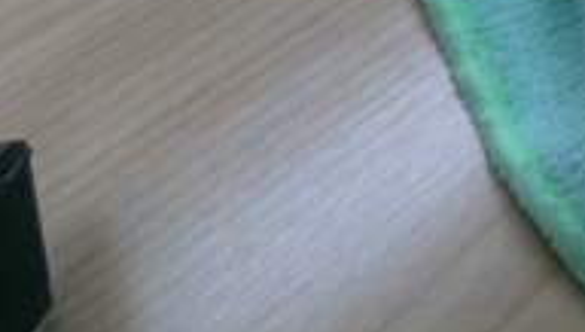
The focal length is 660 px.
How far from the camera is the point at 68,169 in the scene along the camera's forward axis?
0.354 ft

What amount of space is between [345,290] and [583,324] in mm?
35

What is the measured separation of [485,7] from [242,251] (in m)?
0.06

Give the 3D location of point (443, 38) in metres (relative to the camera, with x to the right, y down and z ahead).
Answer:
(0.026, -0.022, 0.111)

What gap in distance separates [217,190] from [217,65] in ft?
0.07

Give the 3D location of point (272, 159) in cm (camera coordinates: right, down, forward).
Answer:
(-0.3, -0.1, 10.6)

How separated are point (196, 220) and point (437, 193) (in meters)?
0.04

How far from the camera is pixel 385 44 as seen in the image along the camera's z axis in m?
0.11

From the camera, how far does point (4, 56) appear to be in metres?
0.12

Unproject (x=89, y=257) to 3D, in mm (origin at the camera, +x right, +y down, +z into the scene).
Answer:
(-31, 14, 102)

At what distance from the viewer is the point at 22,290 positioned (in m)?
0.08

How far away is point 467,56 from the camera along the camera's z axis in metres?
0.11

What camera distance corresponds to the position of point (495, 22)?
0.357ft

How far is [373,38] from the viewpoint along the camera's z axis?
0.370 ft

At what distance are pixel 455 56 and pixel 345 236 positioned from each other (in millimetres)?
36

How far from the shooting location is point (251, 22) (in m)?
0.12

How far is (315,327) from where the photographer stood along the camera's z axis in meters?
0.10
